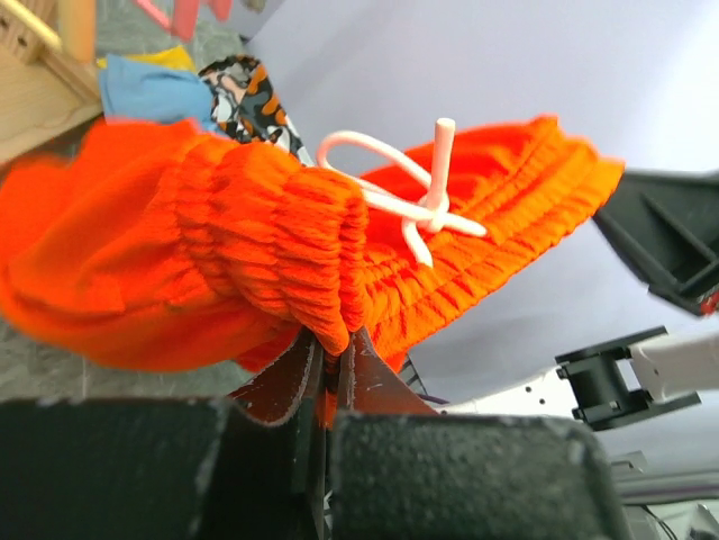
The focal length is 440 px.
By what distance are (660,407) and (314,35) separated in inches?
31.54

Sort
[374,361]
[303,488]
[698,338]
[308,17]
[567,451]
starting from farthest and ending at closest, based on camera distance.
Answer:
1. [308,17]
2. [698,338]
3. [374,361]
4. [303,488]
5. [567,451]

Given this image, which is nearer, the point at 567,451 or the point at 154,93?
the point at 567,451

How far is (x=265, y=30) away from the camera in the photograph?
0.878m

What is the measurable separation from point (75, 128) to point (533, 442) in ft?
1.865

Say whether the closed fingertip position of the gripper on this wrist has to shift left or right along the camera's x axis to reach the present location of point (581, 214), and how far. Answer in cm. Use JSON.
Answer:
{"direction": "right", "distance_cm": 11.0}

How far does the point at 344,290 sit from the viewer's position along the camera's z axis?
116 mm

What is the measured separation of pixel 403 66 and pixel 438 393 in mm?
587

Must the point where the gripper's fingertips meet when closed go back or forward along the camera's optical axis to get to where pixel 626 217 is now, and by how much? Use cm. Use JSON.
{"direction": "forward", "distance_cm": 8.4}

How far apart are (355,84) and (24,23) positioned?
488 mm

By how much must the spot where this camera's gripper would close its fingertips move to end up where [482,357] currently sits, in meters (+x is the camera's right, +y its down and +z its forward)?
(0.224, 0.130, 0.620)

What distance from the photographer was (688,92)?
551 mm

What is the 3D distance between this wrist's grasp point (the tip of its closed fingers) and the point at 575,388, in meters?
0.441

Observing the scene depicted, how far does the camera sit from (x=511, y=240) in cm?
19.4

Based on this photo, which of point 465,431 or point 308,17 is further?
point 308,17

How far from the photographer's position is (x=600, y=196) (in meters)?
0.208

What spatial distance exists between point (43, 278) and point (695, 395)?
0.590m

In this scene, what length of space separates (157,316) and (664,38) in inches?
27.13

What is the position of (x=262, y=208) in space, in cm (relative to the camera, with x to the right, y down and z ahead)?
(-2.4, -1.6, 11.2)

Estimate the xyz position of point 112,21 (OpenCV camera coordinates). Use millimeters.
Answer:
(-354, -362, 629)

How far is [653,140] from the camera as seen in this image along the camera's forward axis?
579 mm

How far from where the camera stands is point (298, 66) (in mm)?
853

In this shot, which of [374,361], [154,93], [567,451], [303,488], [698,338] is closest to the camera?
[567,451]

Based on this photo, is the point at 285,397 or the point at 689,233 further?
the point at 689,233

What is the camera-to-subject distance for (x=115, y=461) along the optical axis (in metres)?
0.031

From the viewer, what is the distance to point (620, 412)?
0.475 meters

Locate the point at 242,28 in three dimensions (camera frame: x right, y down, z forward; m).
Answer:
(-0.230, -0.485, 0.866)
